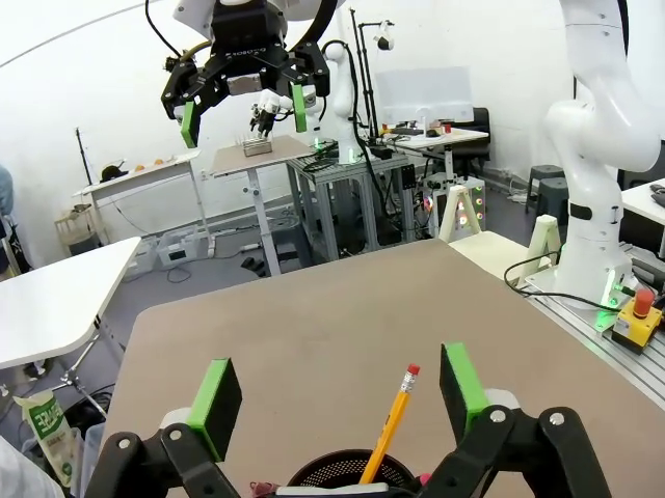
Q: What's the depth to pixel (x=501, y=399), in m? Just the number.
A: 0.103
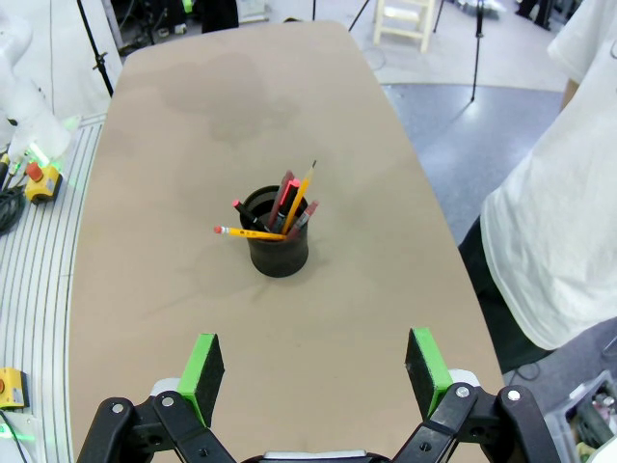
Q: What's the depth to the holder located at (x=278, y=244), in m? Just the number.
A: 0.401
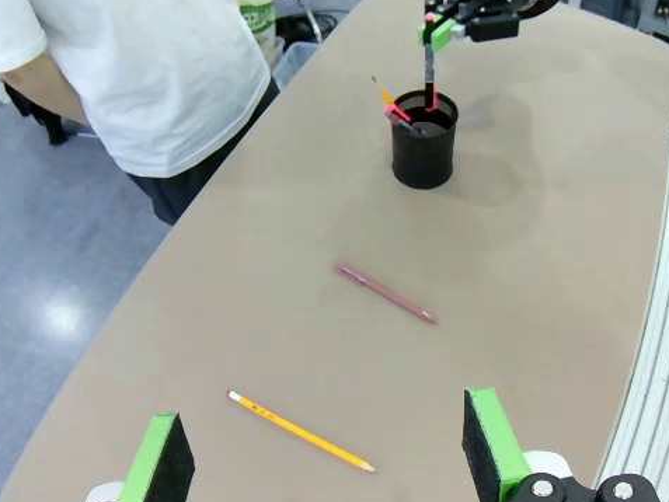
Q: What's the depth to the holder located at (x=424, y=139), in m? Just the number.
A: 0.580
